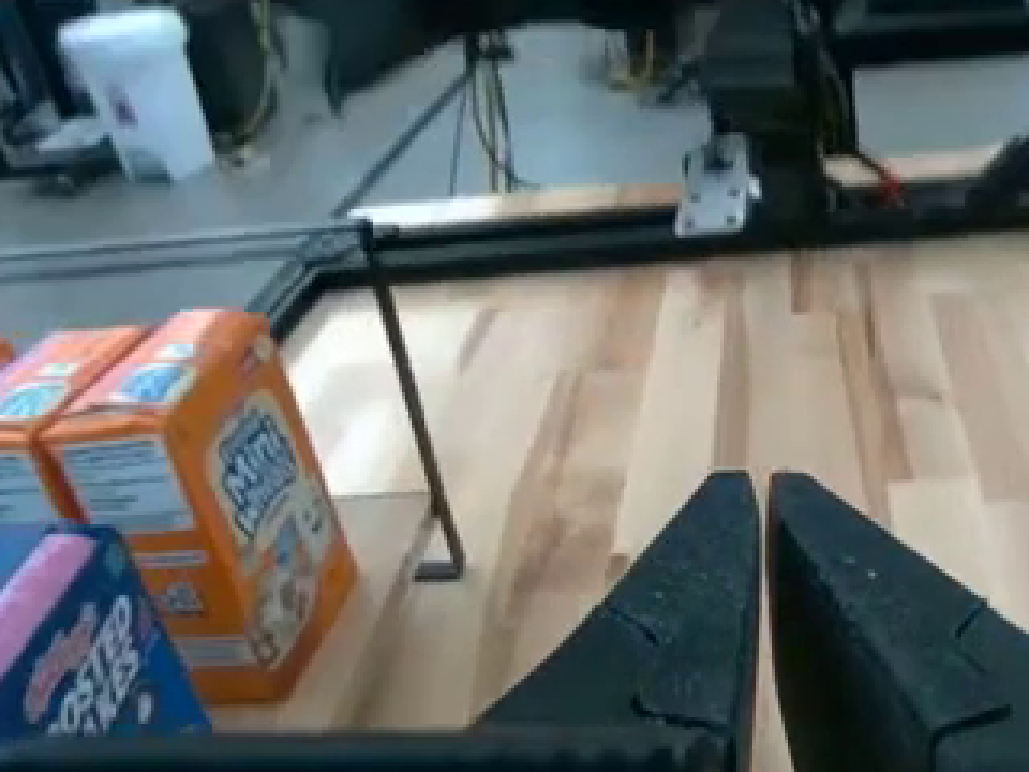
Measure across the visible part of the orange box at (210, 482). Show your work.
True span ≈ 12.8 cm
Edge pixels: (136, 349), (308, 655)
Apparent span = √((308 − 136)² + (655 − 349)²) = 351 px
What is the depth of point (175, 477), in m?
0.327
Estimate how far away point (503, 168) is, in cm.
143.0
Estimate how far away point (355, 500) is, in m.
0.480
